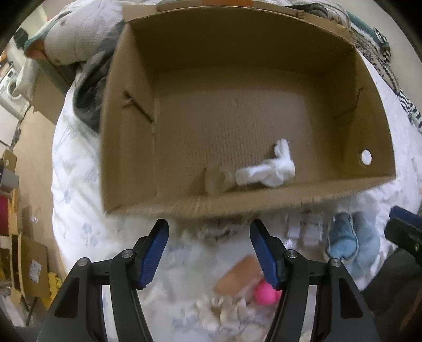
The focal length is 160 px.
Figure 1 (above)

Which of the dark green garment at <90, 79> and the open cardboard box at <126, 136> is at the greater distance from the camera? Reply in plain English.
The dark green garment is further.
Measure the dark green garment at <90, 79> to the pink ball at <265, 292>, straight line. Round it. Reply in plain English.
35 cm
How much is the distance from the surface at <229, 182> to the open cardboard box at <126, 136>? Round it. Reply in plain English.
I get 10 cm.
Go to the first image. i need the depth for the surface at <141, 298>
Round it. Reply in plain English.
Its depth is about 14 cm.
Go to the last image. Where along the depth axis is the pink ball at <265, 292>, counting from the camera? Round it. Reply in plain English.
About 13 cm.
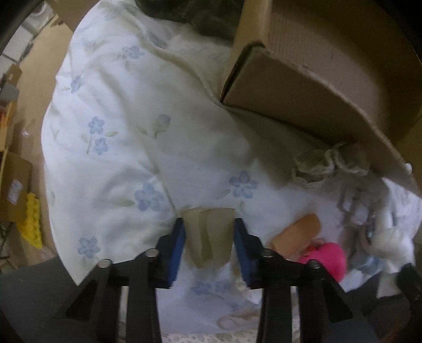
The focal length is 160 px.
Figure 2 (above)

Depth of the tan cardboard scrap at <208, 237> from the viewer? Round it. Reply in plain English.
11 cm or so.
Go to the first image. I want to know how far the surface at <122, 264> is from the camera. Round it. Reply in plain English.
Its depth is about 6 cm.
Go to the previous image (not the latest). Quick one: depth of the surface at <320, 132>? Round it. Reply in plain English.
The camera is 19 cm from the surface at <320, 132>.
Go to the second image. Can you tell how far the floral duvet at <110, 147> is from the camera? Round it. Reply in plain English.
I'd say 11 cm.
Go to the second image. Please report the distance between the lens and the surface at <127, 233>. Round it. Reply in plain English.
The depth is 11 cm.
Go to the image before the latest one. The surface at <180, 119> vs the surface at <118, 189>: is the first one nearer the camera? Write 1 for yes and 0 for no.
0
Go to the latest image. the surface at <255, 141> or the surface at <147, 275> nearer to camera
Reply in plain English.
Should be the surface at <147, 275>.
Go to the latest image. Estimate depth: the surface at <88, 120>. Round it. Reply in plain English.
Somewhere near 10 cm.
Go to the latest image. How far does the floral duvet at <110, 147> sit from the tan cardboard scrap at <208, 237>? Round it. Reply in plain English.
~10 cm
